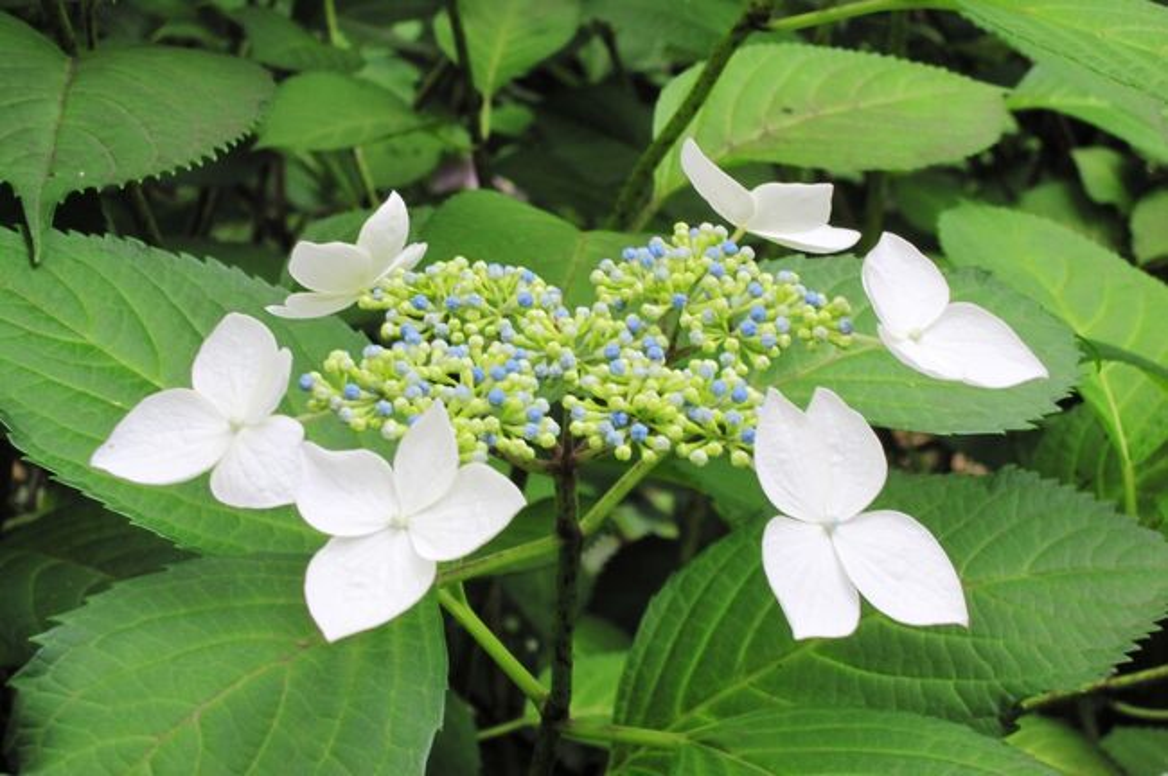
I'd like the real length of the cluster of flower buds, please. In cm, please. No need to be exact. Around 7 centimetres, longest side.
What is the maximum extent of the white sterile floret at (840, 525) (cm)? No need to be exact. Probably 3 centimetres.
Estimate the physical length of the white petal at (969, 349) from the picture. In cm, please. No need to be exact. around 2 centimetres
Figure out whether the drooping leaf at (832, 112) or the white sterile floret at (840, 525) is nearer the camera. Pretty sure it's the white sterile floret.
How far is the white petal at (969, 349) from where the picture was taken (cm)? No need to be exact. I'd say 29 centimetres.
